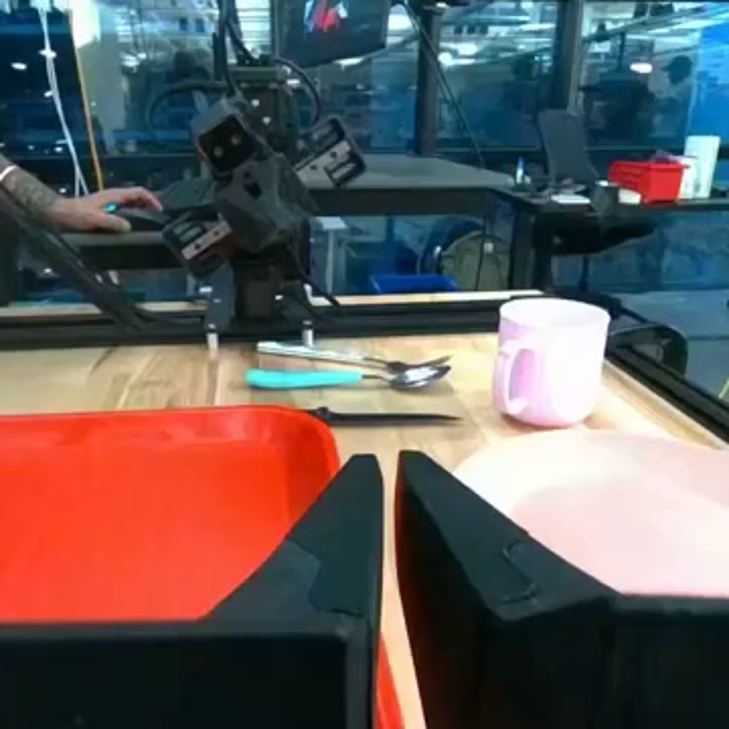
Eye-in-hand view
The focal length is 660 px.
<question>Would the mug mostly fit inside a crop of the image's left half?
[A] yes
[B] no</question>
<answer>[B]</answer>
<question>Would the mug sit on the right once the photo is rotated through 180 degrees?
[A] yes
[B] no</question>
<answer>[B]</answer>
<question>Would swinging the camera right bring the tray located at 53,517 closer to the middle of the image?
[A] no
[B] yes</question>
<answer>[A]</answer>
